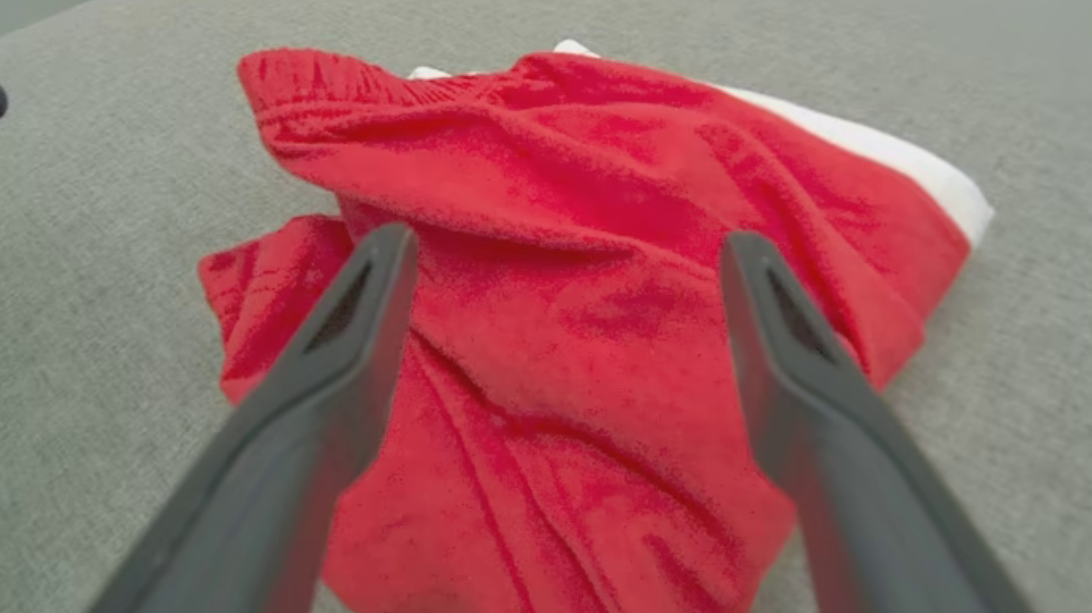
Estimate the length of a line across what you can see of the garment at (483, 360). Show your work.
Physical size ~ 13.4 cm
Opposite edges: (339, 596), (661, 72)
Apparent size = sqrt((661 - 339)**2 + (596 - 72)**2) = 615 px
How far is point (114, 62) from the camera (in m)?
0.35
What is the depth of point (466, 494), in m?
0.14
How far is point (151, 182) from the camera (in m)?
0.27
